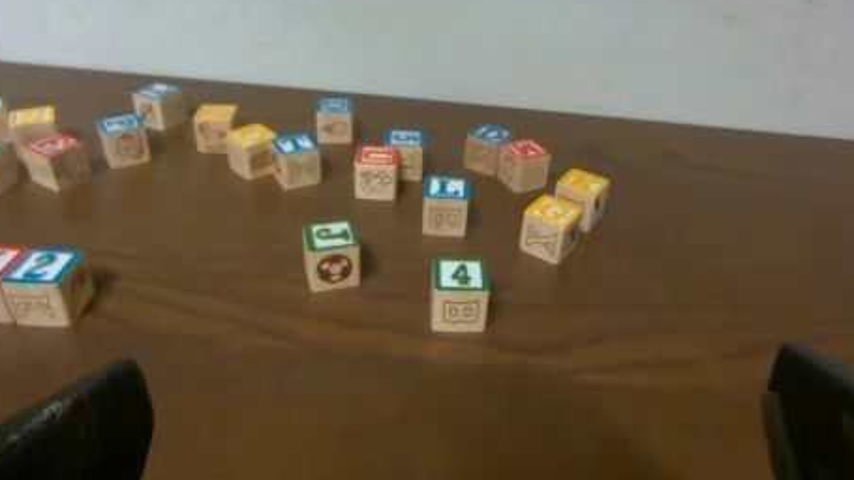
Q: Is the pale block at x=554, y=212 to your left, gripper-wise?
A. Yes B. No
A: B. No
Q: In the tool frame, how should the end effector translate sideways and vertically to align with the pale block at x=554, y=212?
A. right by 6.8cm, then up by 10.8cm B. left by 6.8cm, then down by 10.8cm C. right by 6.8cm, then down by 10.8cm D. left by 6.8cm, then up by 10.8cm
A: C. right by 6.8cm, then down by 10.8cm
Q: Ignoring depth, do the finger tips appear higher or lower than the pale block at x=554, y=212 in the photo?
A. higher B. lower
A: B. lower
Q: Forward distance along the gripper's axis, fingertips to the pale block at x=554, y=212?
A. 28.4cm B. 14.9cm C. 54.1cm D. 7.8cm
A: A. 28.4cm
